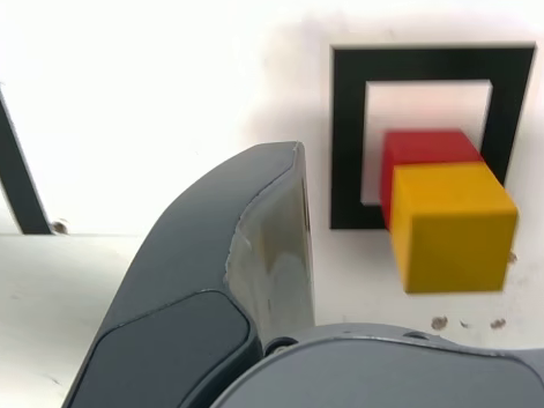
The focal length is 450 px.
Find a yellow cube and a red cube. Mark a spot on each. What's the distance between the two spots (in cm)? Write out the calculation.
Yellow cube: pixel (454, 216), depth ~ 16.8 cm
Red cube: pixel (405, 147), depth ~ 21.7 cm
Offset in the image plane ~ 3.1 cm
Depth offset = 21.7 - 16.8 = 4.9 cm
Distance = sqrt(offset in the image plane**2 + depth offset**2) = sqrt(3.1**2 + 4.9**2) = 5.8 cm
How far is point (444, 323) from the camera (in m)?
0.304
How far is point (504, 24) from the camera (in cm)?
20.9
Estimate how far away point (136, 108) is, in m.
0.234
